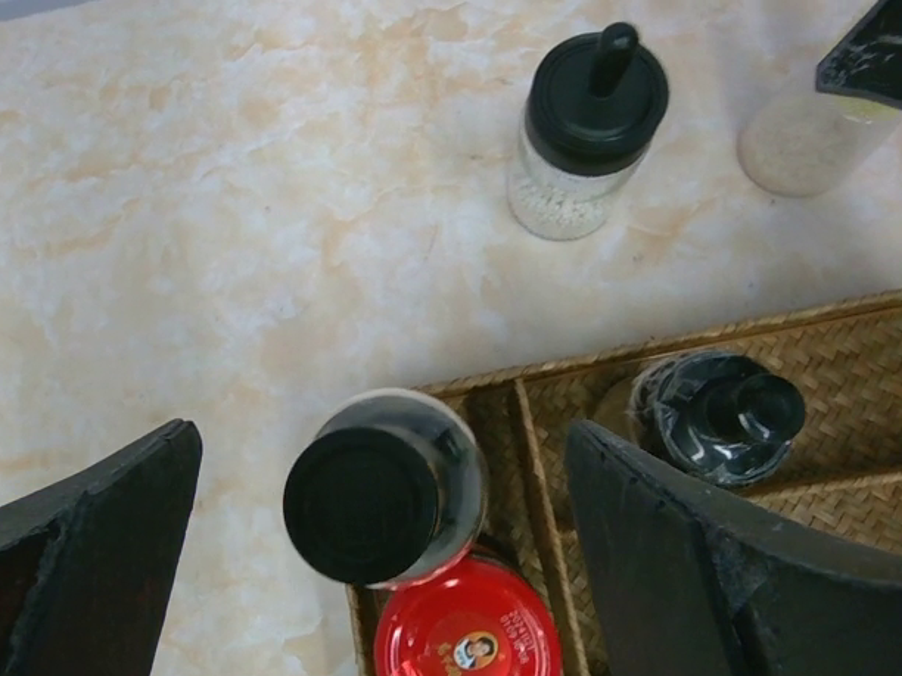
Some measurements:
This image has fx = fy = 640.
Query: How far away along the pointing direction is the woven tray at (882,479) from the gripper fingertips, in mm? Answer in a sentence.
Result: In the pointing direction, the distance still to close between the jaws and the woven tray at (882,479) is 62 mm.
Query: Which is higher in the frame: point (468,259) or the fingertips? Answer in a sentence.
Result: Point (468,259) is higher in the frame.
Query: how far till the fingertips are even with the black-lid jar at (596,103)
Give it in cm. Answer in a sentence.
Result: Along the gripper's pointing direction, the black-lid jar at (596,103) lies ahead of the fingertips by 19 cm.
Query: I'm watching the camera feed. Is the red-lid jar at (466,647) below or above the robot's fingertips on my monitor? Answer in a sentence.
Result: In the image, the red-lid jar at (466,647) is below the robot's fingertips.
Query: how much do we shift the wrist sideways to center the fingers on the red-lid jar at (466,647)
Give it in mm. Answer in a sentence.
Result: The lateral offset of the red-lid jar at (466,647) from the gripper fingertips is 31 mm right.
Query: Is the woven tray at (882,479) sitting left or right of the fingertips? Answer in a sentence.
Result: To reach the woven tray at (882,479), the hand has to go right.
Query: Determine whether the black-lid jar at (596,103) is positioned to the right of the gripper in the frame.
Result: Yes.
